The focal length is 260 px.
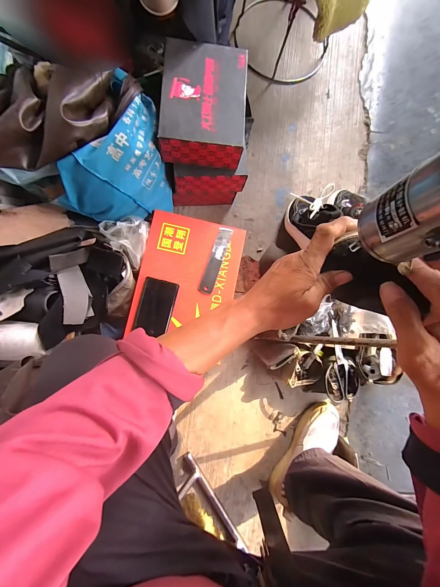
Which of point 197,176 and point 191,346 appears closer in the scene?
point 191,346

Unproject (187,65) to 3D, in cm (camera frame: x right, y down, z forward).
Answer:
(-6.2, -43.1, 49.4)

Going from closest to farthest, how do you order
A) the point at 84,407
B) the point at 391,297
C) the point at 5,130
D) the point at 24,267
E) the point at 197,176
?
the point at 84,407, the point at 391,297, the point at 5,130, the point at 24,267, the point at 197,176

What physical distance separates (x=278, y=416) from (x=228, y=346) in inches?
19.65

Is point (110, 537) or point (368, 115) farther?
point (368, 115)

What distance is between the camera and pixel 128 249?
1.813 feet

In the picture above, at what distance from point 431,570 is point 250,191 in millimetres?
736

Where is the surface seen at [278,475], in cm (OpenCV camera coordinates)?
(14.3, 44.7, 64.0)

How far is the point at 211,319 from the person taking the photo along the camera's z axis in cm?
28.6

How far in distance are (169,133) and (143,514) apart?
1.863 feet

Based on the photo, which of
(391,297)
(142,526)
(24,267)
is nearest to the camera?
(391,297)

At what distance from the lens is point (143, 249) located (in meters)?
0.562

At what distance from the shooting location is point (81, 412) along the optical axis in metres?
0.201

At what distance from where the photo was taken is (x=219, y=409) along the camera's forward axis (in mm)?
662

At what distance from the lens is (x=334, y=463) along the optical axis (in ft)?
1.781

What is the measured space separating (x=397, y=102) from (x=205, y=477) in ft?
3.736

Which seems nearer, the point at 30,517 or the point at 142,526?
the point at 30,517

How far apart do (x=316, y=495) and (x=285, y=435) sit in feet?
0.639

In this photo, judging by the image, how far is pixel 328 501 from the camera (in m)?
0.453

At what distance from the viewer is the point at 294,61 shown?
0.741 m

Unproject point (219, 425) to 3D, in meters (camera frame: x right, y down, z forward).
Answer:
(0.000, 0.334, 0.658)

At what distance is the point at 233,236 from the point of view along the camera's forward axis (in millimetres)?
592

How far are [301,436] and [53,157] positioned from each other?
787mm
